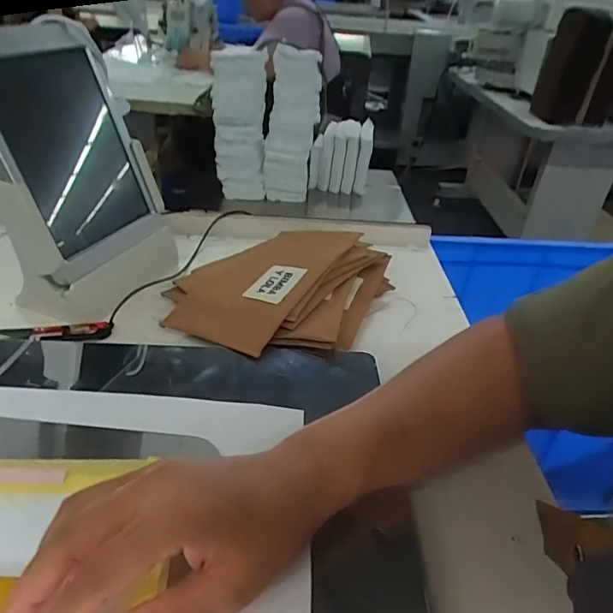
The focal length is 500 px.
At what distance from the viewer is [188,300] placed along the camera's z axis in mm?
481

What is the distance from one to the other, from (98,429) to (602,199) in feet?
8.04

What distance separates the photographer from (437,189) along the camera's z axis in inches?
106.72

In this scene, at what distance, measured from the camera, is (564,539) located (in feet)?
0.82

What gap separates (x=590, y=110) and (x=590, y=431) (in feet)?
5.67

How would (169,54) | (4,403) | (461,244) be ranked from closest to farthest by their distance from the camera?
(4,403), (461,244), (169,54)

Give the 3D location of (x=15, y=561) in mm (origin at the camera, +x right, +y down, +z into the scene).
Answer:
(-159, 139, 275)

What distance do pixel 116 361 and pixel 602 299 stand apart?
36.7 cm

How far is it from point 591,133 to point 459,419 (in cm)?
174.8

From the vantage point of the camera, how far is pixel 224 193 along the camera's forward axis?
5.268 feet

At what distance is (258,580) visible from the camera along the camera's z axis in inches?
9.39

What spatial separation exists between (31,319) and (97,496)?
306 millimetres

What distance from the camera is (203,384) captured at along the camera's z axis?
1.454 ft

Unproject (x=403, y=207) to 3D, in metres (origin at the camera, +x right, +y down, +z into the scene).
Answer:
(0.343, -0.350, 1.775)

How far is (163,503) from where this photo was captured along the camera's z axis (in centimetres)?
23.3

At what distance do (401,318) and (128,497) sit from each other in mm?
354

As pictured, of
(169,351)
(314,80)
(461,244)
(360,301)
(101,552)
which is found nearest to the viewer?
(101,552)

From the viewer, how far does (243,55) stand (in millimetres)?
1457

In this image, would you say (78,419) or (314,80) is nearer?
(78,419)

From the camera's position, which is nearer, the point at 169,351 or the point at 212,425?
the point at 212,425

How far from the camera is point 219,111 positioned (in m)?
1.49

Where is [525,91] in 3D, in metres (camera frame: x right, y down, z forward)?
(0.891, -0.877, 2.046)

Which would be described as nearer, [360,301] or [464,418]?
[464,418]
